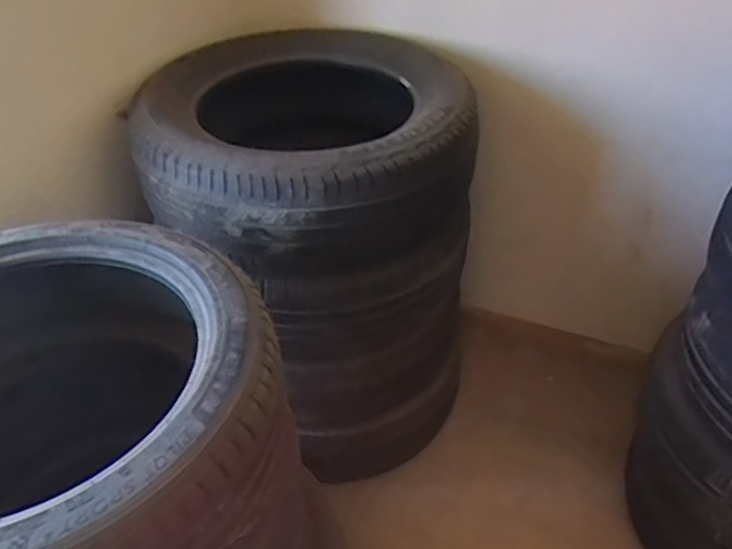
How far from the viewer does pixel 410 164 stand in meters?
1.098

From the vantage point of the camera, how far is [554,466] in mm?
1708

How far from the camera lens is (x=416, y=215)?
1181 mm

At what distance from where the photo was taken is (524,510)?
1.616 metres

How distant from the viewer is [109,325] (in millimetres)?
1080

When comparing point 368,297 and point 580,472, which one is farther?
point 580,472

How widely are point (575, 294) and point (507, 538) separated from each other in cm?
68.6

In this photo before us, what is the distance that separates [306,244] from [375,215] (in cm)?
13.5

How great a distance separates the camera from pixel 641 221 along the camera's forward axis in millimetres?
1555

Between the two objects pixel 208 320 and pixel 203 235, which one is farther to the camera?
pixel 203 235

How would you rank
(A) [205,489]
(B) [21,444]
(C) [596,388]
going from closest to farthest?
(A) [205,489] < (B) [21,444] < (C) [596,388]

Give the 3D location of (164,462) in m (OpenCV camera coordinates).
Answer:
(-0.209, 0.195, 0.656)

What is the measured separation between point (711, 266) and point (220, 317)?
0.926 meters

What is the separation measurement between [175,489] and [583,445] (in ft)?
4.581

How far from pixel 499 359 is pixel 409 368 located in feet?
1.578

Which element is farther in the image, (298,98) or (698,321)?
(298,98)

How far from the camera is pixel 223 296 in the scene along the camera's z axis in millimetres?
854

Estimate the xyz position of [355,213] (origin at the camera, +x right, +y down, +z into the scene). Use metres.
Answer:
(-0.018, -0.106, 1.094)

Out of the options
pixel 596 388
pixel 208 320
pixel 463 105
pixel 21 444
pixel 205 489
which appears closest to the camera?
pixel 205 489

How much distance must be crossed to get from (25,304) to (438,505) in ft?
3.438

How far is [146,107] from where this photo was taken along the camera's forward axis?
1209 millimetres

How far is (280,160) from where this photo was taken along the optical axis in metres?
1.051

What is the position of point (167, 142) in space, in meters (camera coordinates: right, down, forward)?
(-0.359, -0.238, 1.145)
